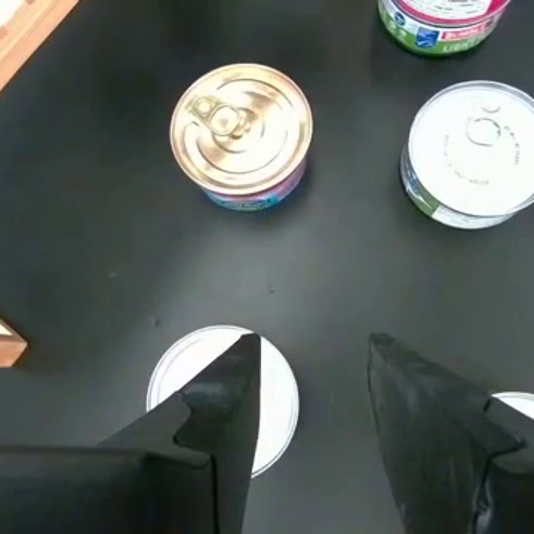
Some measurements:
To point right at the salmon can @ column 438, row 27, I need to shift 4.1 inches right and 3.8 inches up.
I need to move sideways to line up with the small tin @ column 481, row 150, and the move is 4.8 inches right.
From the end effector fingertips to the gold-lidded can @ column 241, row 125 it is 8.1 inches.
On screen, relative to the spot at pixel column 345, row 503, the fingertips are higher.
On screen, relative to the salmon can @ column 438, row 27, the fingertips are lower.
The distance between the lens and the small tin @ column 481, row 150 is 11.1 inches.
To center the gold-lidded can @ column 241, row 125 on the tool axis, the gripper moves 0.8 inches left and 1.5 inches up.
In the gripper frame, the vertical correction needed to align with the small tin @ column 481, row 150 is 1.0 inches up.
